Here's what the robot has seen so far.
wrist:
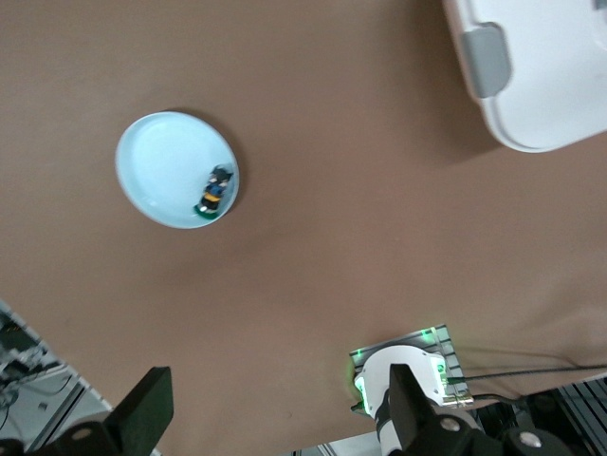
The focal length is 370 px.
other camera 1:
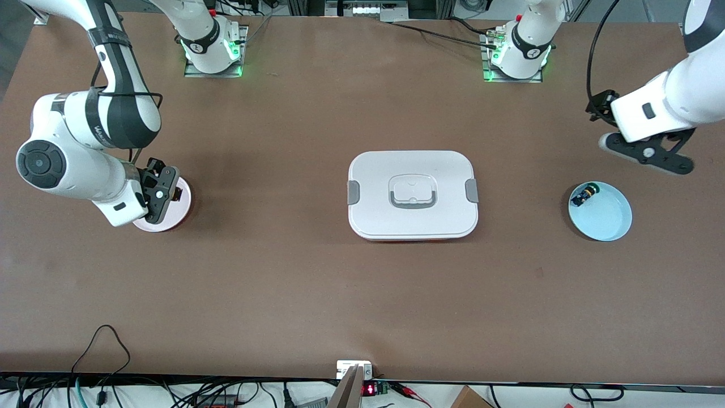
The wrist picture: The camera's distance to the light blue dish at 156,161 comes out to 0.568 meters.
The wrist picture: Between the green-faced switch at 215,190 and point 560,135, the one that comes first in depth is point 560,135.
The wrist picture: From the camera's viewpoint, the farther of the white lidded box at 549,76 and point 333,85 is point 333,85.
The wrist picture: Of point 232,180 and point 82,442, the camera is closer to point 82,442.
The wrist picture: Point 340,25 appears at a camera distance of 0.472 meters.
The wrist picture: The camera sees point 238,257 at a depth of 0.644 meters.
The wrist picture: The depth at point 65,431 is 0.104 meters.
